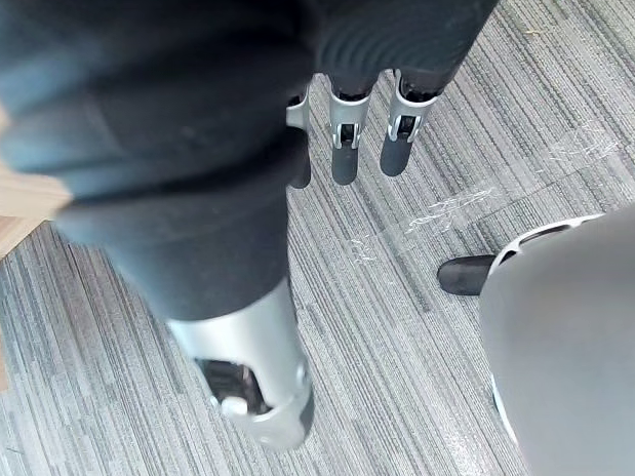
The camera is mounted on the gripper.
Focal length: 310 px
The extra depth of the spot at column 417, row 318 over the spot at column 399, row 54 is 19 in.
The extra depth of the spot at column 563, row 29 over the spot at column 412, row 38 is 17 in.
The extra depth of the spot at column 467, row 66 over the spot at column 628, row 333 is 18 in.
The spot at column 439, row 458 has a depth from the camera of 21 in.
